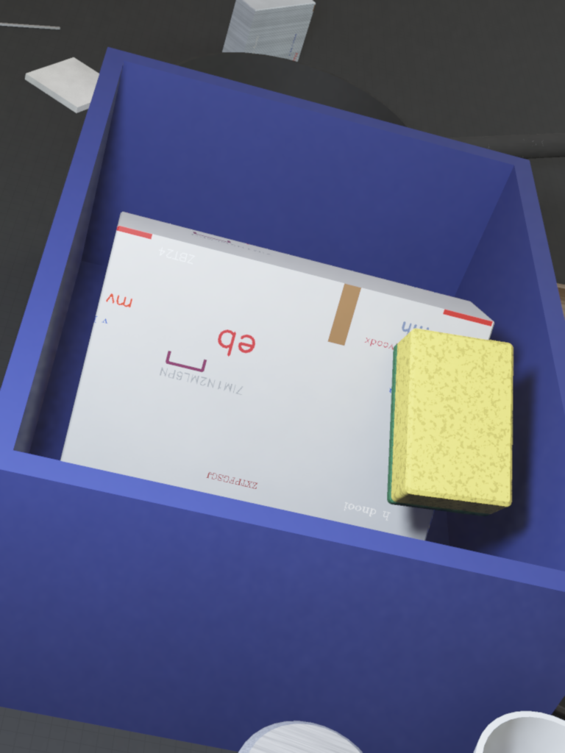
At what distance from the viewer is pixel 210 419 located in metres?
0.702

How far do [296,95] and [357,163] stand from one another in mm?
333

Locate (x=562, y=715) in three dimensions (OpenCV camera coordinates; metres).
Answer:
(0.164, 0.199, 0.750)

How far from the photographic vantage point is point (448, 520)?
2.772 feet

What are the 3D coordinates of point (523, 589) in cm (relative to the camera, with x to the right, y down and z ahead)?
(11.0, 9.7, 58.5)

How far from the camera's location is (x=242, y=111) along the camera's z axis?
2.839 ft

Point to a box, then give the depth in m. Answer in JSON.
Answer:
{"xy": [251, 374], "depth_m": 0.698}

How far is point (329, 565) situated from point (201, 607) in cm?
6.7

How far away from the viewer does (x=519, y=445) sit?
74.4cm

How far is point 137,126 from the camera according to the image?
87.5cm

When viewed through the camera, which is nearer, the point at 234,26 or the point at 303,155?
the point at 303,155

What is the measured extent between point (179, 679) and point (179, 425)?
140 millimetres

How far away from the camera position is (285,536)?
1.864 feet

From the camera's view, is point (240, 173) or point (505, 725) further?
point (240, 173)

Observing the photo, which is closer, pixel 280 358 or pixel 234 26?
pixel 280 358

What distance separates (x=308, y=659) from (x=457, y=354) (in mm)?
177

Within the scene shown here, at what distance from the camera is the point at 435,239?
92.6 cm

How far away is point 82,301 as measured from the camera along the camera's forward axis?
914 mm
